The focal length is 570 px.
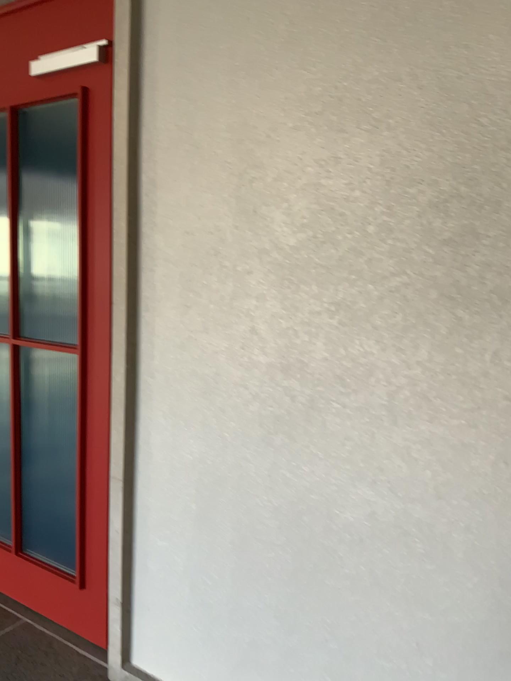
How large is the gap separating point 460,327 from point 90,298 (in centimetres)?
125

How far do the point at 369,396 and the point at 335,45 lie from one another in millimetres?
859

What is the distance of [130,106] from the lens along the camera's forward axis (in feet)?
5.66

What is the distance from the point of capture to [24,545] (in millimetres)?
2562

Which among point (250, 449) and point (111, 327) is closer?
point (250, 449)

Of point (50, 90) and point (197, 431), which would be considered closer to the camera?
point (197, 431)

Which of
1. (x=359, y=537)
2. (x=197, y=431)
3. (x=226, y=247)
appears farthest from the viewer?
(x=197, y=431)

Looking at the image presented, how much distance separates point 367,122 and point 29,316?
1.55 m

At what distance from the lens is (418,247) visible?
132 centimetres

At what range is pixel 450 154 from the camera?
4.15 ft

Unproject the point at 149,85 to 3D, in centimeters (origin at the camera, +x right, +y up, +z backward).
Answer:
(-32, 76, -171)

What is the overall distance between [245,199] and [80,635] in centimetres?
174

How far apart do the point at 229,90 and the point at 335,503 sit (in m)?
1.14

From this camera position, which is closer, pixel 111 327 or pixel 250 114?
pixel 250 114

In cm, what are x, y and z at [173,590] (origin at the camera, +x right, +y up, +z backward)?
(-27, -80, -183)

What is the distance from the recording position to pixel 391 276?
1.36 metres

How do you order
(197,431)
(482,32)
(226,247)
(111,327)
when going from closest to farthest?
(482,32) → (226,247) → (197,431) → (111,327)

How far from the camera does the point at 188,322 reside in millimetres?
1709

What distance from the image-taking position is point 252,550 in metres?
1.64

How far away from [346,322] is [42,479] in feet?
5.50

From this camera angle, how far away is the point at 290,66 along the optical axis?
145 centimetres

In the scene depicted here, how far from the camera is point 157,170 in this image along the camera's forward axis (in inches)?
67.9

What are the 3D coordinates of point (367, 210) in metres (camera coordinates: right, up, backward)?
(0.27, 0.31, -1.38)
